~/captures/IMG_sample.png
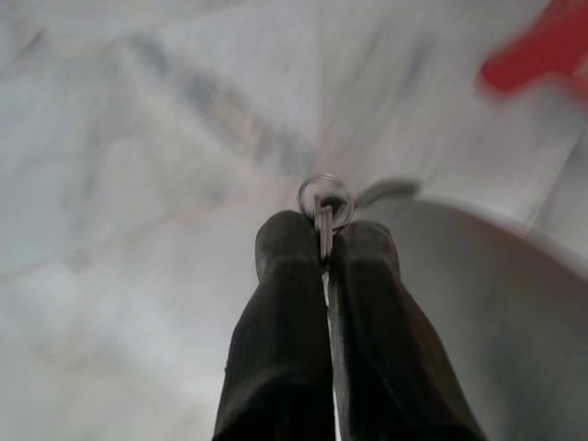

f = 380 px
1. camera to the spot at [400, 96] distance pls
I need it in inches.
25.0
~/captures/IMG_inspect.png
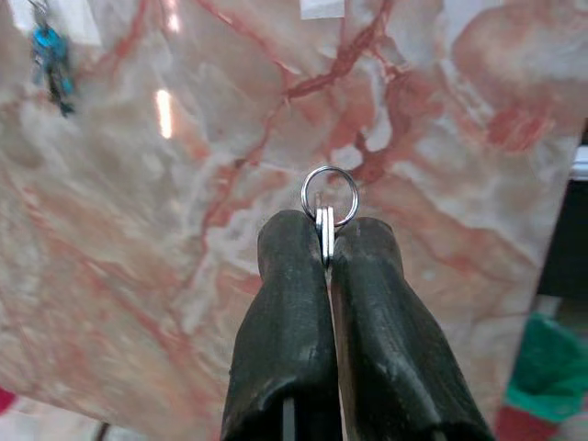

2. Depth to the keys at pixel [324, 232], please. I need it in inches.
3.8
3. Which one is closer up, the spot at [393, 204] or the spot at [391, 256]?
spot at [391, 256]
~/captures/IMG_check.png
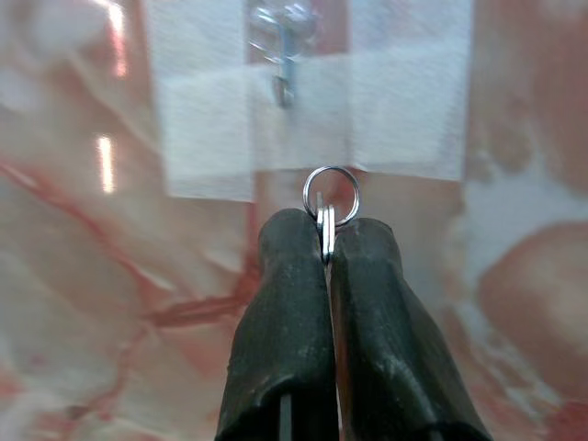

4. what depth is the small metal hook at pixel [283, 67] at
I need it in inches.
4.5
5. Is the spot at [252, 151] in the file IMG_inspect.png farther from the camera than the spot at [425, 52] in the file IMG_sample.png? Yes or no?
No
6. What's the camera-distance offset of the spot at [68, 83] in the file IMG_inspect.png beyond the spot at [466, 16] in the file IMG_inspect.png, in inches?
4.6
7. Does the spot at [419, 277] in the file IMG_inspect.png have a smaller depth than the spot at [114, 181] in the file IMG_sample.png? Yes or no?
Yes
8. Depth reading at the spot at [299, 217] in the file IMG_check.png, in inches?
4.5
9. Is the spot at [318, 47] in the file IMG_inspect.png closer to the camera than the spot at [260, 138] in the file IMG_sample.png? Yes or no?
Yes
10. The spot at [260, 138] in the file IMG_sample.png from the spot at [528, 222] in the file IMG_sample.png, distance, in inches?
19.0
